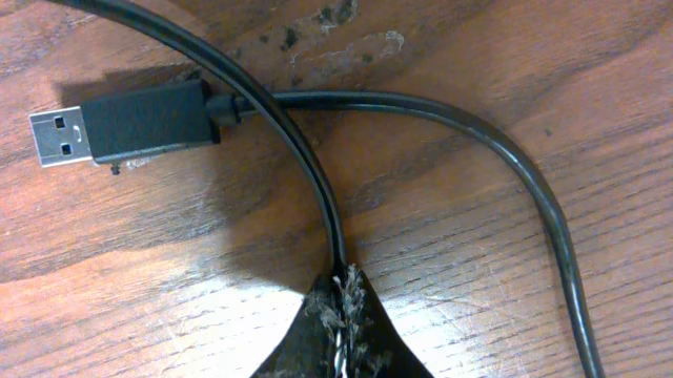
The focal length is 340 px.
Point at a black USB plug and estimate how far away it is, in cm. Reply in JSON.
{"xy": [148, 122], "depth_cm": 7.8}
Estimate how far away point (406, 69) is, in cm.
7.9
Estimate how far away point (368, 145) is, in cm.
8.4
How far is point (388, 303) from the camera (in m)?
0.10
